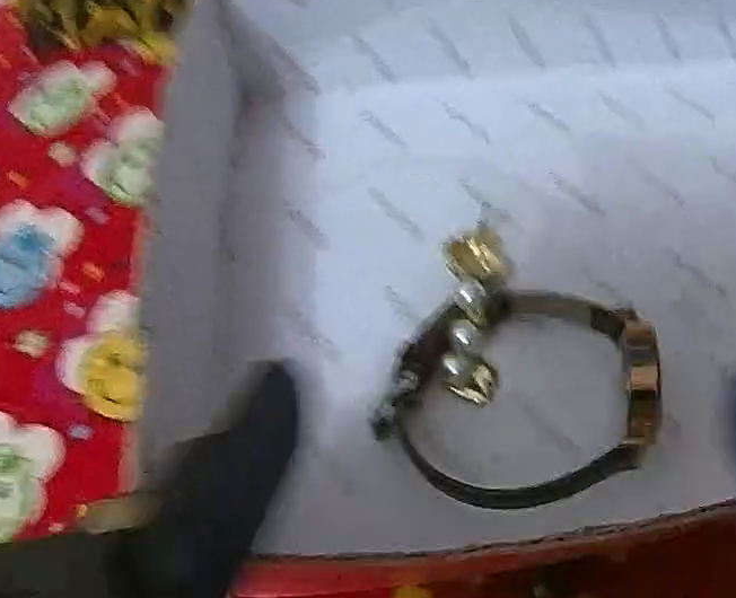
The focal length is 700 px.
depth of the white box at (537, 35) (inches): 8.9
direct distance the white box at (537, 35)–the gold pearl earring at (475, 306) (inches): 4.4
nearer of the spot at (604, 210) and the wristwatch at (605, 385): wristwatch at (605, 385)
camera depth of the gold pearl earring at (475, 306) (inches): 6.8
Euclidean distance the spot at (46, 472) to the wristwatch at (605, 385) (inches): 5.9
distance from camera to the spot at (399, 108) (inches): 9.0
